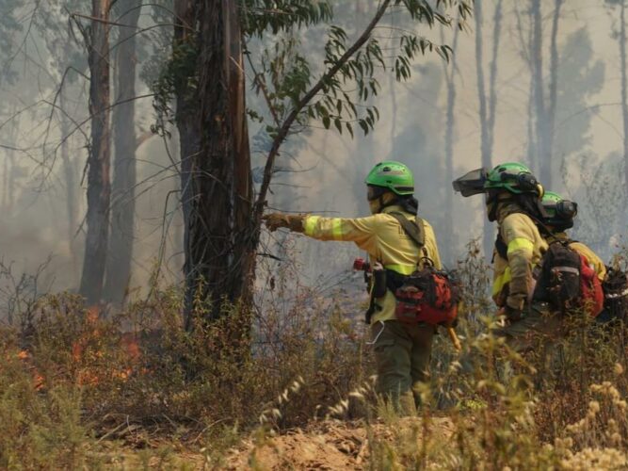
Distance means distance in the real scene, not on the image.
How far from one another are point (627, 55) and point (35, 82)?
116 feet

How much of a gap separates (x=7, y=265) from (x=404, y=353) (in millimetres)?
34434

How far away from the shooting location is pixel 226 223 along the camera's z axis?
6.94 m

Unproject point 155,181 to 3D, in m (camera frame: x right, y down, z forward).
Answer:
(-1.11, -0.38, 6.74)

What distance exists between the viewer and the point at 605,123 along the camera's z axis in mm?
56725

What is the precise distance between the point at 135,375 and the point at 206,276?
86 centimetres

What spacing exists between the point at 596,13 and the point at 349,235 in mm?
53206

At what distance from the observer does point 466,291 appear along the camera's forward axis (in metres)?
8.24

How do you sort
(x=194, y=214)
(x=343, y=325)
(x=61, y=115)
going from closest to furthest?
1. (x=343, y=325)
2. (x=194, y=214)
3. (x=61, y=115)

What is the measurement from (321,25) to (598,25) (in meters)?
17.7

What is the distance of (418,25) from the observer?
55.8 meters

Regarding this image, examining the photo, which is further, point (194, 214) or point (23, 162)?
point (23, 162)

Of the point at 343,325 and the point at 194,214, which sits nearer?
the point at 343,325

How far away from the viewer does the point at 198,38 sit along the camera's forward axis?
23.3ft

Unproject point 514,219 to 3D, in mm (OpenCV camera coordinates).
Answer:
(1359, -112, 6518)

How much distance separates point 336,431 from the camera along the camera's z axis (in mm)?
5625

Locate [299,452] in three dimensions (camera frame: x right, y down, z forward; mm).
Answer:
(-76, 1163, 5156)

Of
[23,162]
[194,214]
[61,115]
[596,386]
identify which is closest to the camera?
[596,386]

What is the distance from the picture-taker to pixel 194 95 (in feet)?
23.5

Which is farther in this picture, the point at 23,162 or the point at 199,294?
the point at 23,162

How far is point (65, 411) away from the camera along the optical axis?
166 inches

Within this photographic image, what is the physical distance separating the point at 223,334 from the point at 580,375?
236 cm

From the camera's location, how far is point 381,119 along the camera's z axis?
2141 inches
